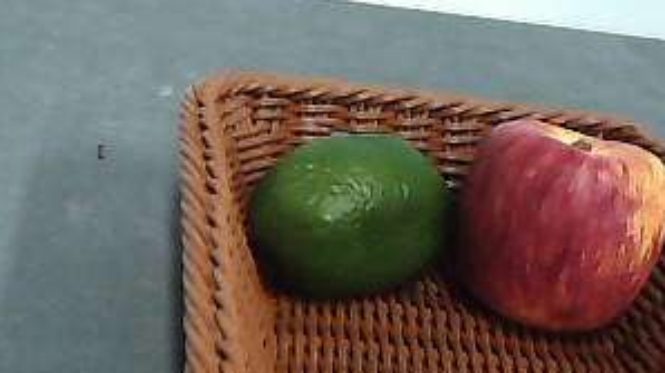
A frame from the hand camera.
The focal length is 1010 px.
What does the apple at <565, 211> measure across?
Approximately 2.7 inches.
